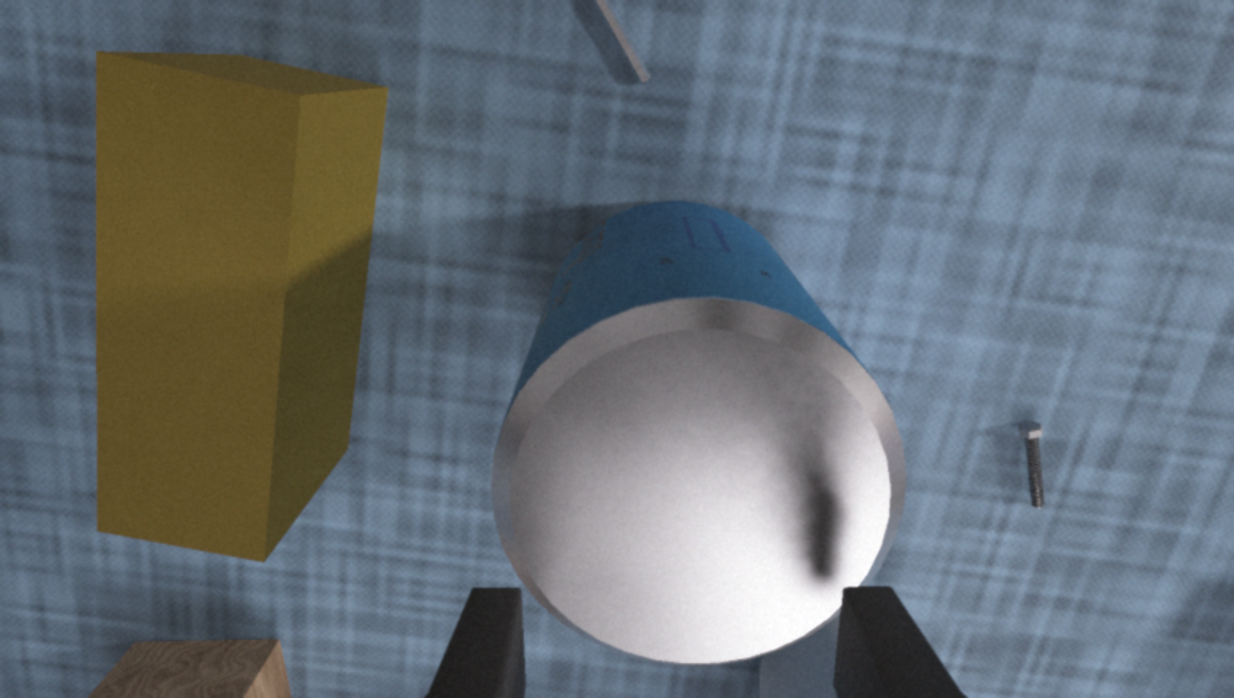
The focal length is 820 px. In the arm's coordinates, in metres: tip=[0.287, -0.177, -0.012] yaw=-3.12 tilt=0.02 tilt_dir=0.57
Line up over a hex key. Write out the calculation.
Hex key: at (622, 41)
Where the gripper would land: (676, 594)
Error right in the image ≈ -0.011 m
Error up in the image ≈ 0.097 m
Image right, in the arm's axes = (cos(yaw), sin(yaw)) = (cos(-3.12), sin(-3.12)) = (-1.000, -0.022)
Image up, in the arm's axes = (-sin(yaw), cos(yaw)) = (0.022, -1.000)
Move = error right × image right + error up × image up = -0.011 × (-1.000, -0.022) + 0.097 × (0.022, -1.000) = (0.013, -0.097) m
New position = tip + move = (0.287, -0.177) + (0.013, -0.097) = (0.300, -0.274) m
Length of the move = √(0.013² + (-0.097)²) = 0.098 m
Already lined up (within 0.02 m)? 0.098 ≥ 0.02, so no
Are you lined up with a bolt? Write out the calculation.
Bolt: at (1033, 460)
Where the gripper would land: (676, 594)
Error right in the image ≈ 0.116 m
Error up in the image ≈ -0.026 m, ignoring height (the point only appears above the landing spot because of the viewpoint)
Image right, in the arm's axes = (cos(yaw), sin(yaw)) = (cos(-3.12), sin(-3.12)) = (-1.000, -0.022)
Image up, in the arm's axes = (-sin(yaw), cos(yaw)) = (0.022, -1.000)
Move = error right × image right + error up × image up = 0.116 × (-1.000, -0.022) + (-0.026) × (0.022, -1.000) = (-0.117, 0.023) m
New position = tip + move = (0.287, -0.177) + (-0.117, 0.023) = (0.170, -0.154) m
Length of the move = √((-0.117)² + 0.023²) = 0.119 m
Lined up (within 0.02 m)? 0.119 ≥ 0.02, so no
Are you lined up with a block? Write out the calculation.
Block: at (227, 291)
Where the gripper would land: (676, 594)
Error right in the image ≈ -0.097 m
Error up in the image ≈ 0.044 m
Image right, in the arm's axes = (cos(yaw), sin(yaw)) = (cos(-3.12), sin(-3.12)) = (-1.000, -0.022)
Image up, in the arm's axes = (-sin(yaw), cos(yaw)) = (0.022, -1.000)
Move = error right × image right + error up × image up = -0.097 × (-1.000, -0.022) + 0.044 × (0.022, -1.000) = (0.098, -0.042) m
New position = tip + move = (0.287, -0.177) + (0.098, -0.042) = (0.385, -0.219) m
Length of the move = √(0.098² + (-0.042)²) = 0.107 m
Lined up (within 0.02 m)? 0.107 ≥ 0.02, so no
